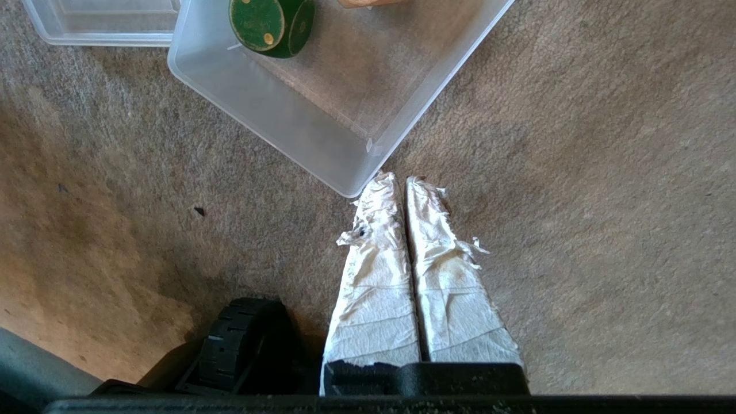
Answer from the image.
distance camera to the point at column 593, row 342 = 421 mm.
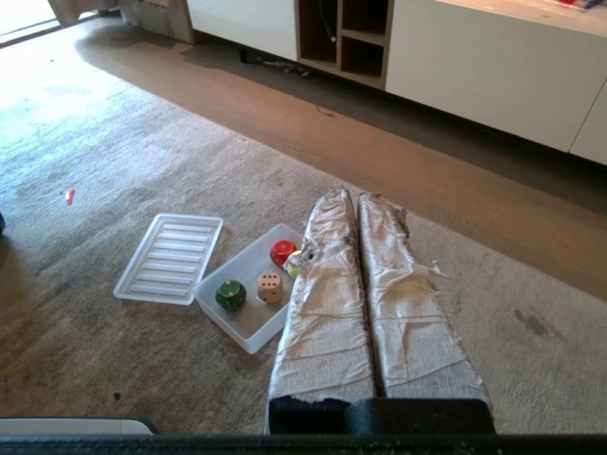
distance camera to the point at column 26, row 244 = 1069 mm.
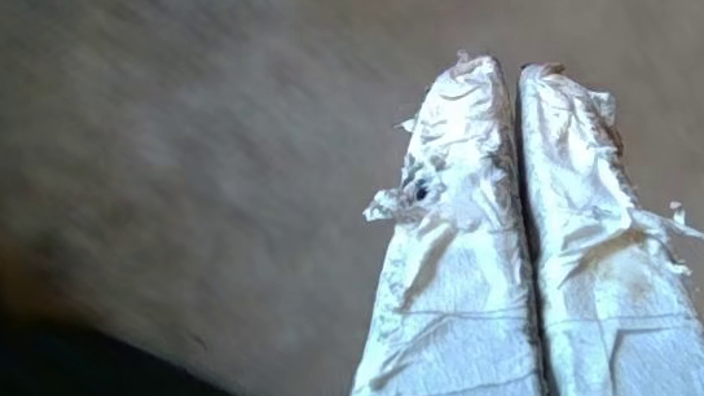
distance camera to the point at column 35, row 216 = 573 mm.
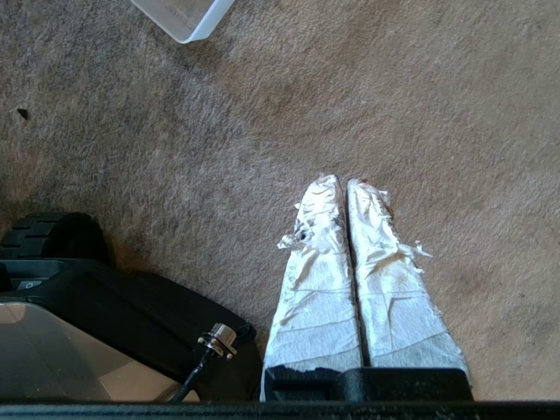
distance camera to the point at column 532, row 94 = 457 mm.
